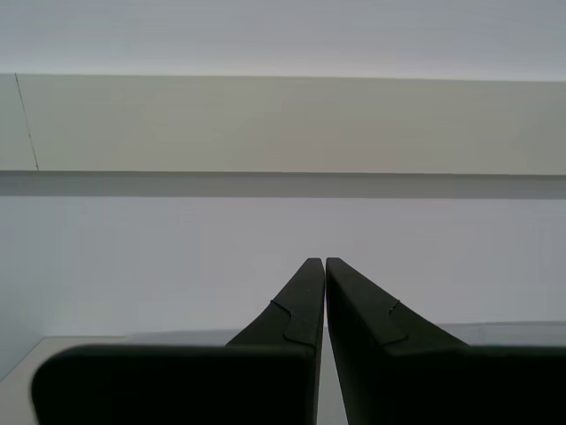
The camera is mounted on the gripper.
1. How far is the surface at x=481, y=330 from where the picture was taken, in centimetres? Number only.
59.7
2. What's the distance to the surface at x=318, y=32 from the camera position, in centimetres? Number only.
43.7
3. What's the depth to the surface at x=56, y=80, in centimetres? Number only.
41.5
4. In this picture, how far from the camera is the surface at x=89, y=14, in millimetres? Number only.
426
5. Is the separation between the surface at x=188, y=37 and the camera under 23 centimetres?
No.
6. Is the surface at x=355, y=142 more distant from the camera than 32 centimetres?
Yes.
